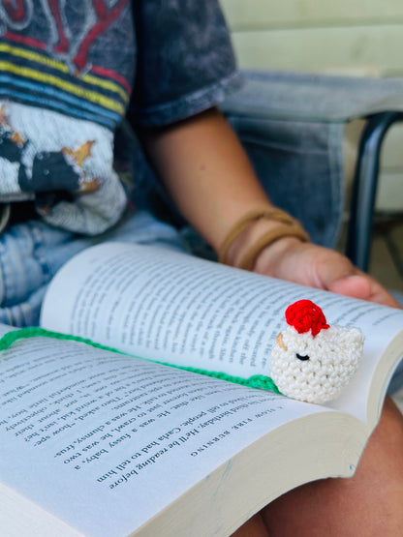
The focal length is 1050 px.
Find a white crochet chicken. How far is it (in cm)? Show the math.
Location: (314, 355)
Edge pixels: (314, 304), (314, 402)
Apparent size = 402 - 304 = 98 px
Physical size ≈ 3.8 cm
Depth = focal length × physical size / apparent size = 1050 × 3.8 / 98 = 40.7 cm
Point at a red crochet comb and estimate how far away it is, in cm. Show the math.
Location: (306, 317)
Edge pixels: (287, 308), (327, 327)
Apparent size = √((327 - 287)² + (327 - 308)²) = 44 px
Physical size ≈ 1.7 cm
Depth = focal length × physical size / apparent size = 1050 × 1.7 / 44 = 40.6 cm
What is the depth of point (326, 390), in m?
0.410
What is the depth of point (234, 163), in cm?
60.4
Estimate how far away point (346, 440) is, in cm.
40.2
